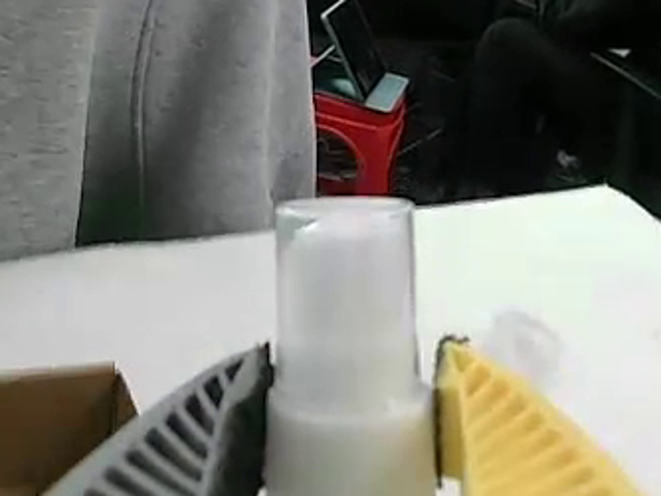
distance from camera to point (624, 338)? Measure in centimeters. Approximately 50 centimeters.
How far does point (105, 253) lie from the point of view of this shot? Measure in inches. Approximately 19 inches.
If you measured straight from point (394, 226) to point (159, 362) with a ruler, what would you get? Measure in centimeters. Approximately 31 centimeters.
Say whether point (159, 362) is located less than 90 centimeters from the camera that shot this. Yes.
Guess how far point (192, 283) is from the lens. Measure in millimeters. Approximately 473 millimeters.
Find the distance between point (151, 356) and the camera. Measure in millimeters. Approximately 414 millimeters.
